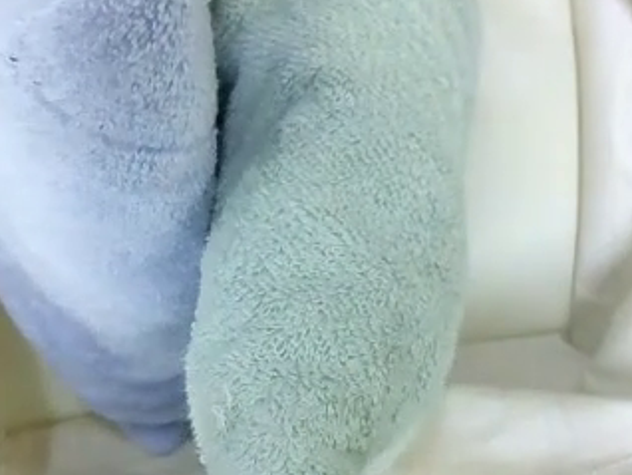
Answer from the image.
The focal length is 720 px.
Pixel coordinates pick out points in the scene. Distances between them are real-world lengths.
### Checking: how far is pixel (537, 36) from pixel (521, 249)? Tell me briefly.
The distance is about 8.8 cm.

### Check whether the distance from the camera to pixel (88, 307) is below 38 cm. True or false?
true

### How far is pixel (346, 4) from pixel (88, 307)? Tell me briefly.
My estimate is 10.9 cm.

### distance from pixel (535, 199) to pixel (267, 430)? Tell me briefly.
It comes to 20.5 cm.

### closest to cam between pixel (535, 199) and pixel (346, 4)? Tell me briefly.
Closer: pixel (346, 4)

### I'm trying to figure out if pixel (521, 249) or pixel (291, 267) is closer to the camera. Which? Tell me briefly.
Pixel (291, 267) is closer to the camera.

### what depth is pixel (267, 430) at
Tell me briefly.
That's 11.6 cm.

### the depth at pixel (537, 36)? Tell me briefly.
That's 27.1 cm.

